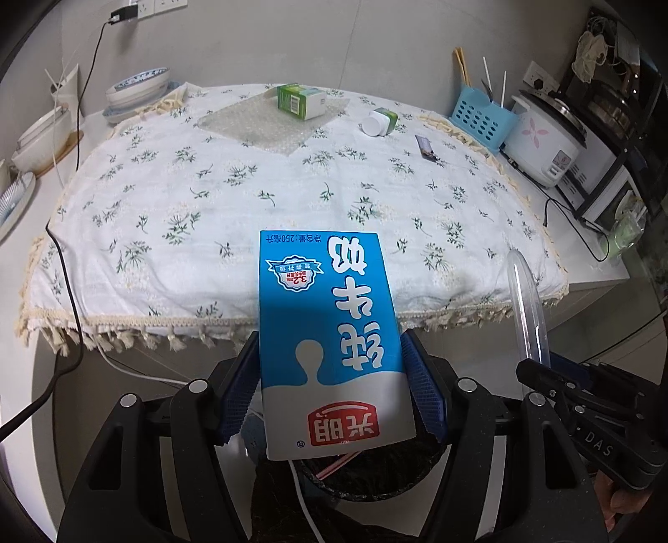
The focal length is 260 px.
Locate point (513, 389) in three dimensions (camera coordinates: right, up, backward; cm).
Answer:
(96.7, -60.7, -101.4)

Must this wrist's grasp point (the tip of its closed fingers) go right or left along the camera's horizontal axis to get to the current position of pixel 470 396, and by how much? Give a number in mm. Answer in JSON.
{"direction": "right", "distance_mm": 45}

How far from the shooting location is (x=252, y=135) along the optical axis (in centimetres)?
33.1

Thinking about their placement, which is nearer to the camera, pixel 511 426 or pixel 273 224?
pixel 511 426

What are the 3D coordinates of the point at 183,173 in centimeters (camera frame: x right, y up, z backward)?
(-18.6, 12.7, -26.7)

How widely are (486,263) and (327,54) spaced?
1.815 feet

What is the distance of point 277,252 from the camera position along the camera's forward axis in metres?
0.120

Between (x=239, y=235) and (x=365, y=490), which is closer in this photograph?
(x=239, y=235)

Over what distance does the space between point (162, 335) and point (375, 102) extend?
0.620 metres

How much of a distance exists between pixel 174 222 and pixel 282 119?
0.856 feet

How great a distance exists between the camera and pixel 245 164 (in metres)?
0.292

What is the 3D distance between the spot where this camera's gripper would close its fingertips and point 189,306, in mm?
140

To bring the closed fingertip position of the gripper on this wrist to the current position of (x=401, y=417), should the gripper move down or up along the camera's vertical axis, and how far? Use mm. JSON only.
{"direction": "down", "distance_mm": 26}

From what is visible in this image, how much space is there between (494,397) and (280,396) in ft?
0.264

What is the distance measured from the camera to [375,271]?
0.416 feet

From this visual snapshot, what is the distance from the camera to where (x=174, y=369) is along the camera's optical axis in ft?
1.714

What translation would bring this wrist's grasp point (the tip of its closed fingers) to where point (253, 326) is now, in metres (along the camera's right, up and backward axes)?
(-0.072, -0.012, -0.096)

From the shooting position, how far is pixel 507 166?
0.507 m

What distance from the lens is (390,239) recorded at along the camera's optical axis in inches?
10.47

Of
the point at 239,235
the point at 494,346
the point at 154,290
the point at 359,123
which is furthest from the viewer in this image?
the point at 494,346

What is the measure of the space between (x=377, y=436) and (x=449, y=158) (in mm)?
477

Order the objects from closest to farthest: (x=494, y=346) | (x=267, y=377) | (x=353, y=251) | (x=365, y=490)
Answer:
1. (x=267, y=377)
2. (x=353, y=251)
3. (x=365, y=490)
4. (x=494, y=346)

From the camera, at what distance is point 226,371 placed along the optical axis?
0.084 m

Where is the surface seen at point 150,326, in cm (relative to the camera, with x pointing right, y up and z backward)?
(-16.9, -4.8, -19.3)

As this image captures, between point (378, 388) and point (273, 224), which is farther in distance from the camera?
point (273, 224)

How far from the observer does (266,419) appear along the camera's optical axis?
0.287 feet

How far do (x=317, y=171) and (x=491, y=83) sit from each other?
649mm
